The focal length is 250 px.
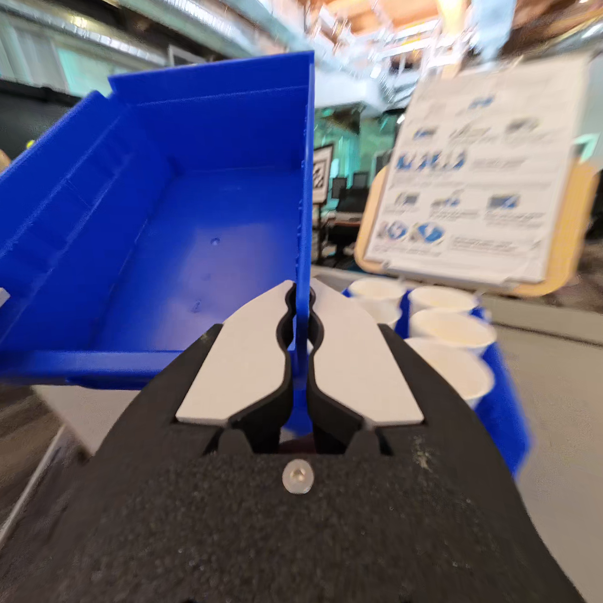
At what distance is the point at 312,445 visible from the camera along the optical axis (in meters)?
0.271

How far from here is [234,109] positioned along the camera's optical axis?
0.894ft

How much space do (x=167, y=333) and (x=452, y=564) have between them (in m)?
0.218

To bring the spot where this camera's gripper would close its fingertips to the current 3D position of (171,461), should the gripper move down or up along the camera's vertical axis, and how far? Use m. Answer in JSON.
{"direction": "down", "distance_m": 0.044}

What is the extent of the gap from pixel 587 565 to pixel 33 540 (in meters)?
0.760

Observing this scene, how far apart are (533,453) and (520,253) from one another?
0.297m

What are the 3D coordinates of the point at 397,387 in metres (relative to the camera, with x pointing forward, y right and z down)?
(0.071, 0.027, 0.024)

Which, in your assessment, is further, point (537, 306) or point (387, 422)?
point (537, 306)

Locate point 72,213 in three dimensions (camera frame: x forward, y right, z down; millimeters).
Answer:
(212, -192, -74)

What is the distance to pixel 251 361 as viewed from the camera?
79mm

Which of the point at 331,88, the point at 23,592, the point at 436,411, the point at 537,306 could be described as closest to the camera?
the point at 23,592

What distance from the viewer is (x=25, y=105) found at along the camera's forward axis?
8.472ft

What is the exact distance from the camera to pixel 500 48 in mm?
3533

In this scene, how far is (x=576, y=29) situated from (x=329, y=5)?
3317mm

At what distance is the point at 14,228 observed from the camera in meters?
0.175

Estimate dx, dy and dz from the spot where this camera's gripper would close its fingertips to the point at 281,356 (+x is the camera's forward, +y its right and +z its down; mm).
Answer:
(-63, -6, 27)

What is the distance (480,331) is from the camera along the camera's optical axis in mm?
303

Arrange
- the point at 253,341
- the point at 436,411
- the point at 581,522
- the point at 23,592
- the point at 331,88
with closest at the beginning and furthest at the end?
1. the point at 23,592
2. the point at 436,411
3. the point at 253,341
4. the point at 581,522
5. the point at 331,88

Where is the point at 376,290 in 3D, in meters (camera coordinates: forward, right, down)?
(0.425, 0.126, -0.019)

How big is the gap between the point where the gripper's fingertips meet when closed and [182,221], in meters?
0.208

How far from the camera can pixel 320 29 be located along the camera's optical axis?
12.178 ft

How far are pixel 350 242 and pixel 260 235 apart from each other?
9.417 ft

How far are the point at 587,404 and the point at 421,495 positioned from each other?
0.480 meters

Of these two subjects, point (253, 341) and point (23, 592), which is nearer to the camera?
point (23, 592)

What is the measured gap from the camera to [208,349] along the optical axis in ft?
0.273

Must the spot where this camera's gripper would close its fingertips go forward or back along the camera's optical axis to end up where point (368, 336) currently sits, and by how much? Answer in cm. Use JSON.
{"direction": "back", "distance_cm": 5.4}
